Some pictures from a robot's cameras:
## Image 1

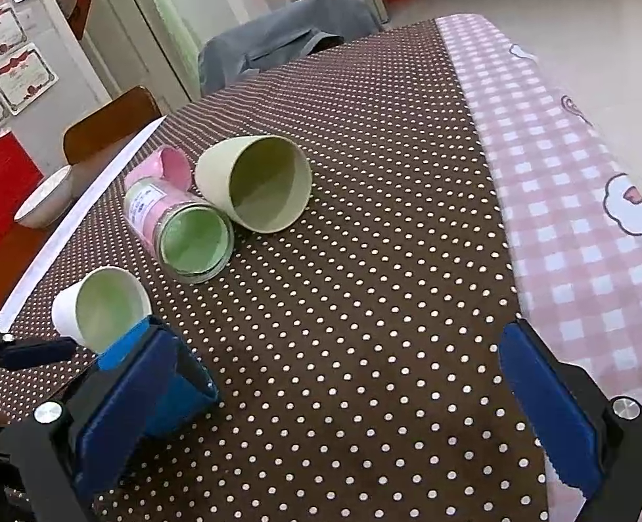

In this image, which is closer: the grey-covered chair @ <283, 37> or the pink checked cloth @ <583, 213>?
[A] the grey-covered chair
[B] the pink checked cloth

B

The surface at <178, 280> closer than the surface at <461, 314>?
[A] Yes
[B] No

B

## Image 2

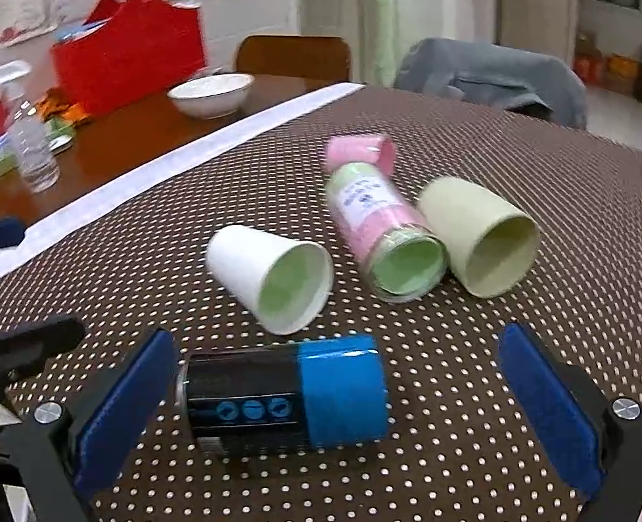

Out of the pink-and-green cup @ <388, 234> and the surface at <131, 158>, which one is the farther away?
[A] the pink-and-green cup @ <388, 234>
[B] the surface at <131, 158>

B

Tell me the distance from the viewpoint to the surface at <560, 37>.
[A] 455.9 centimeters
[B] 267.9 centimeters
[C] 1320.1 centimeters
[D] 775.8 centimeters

B

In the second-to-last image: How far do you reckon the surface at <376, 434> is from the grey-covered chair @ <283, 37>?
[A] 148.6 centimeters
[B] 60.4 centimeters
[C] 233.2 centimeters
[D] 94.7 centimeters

D

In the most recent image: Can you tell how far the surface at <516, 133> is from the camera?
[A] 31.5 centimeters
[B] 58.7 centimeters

B

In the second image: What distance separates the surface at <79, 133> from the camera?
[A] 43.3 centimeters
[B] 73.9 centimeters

B

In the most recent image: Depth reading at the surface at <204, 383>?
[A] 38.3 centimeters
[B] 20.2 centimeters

B

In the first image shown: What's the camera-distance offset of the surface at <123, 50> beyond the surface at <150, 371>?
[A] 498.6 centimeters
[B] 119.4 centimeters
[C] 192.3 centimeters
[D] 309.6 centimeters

C

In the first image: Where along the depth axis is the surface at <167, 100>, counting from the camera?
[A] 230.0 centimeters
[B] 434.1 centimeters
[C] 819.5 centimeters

A

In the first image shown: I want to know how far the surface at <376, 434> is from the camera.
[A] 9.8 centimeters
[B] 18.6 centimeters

B

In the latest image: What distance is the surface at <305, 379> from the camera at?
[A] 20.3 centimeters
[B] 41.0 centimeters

A

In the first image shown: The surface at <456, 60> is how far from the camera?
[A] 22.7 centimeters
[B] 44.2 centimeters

B

